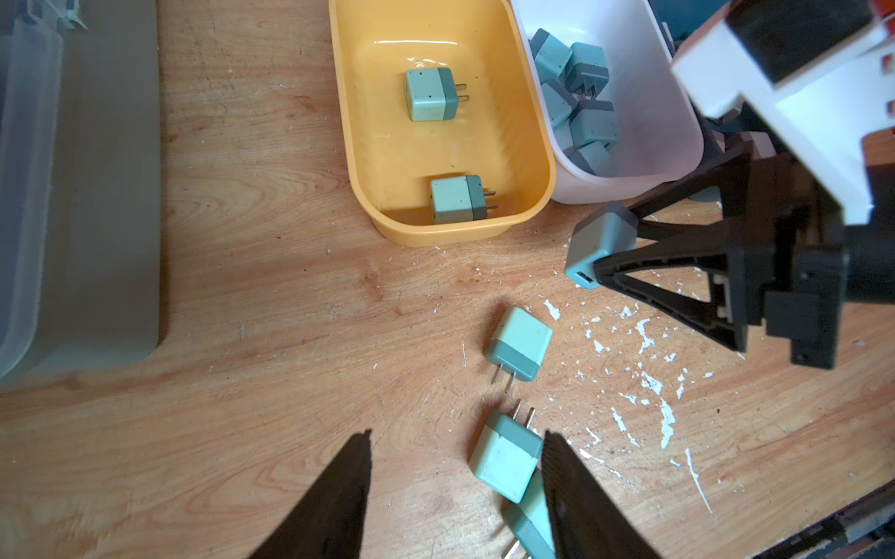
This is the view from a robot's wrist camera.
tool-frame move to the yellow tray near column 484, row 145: right 3.3 cm, then up 5.0 cm, then forward 28.3 cm
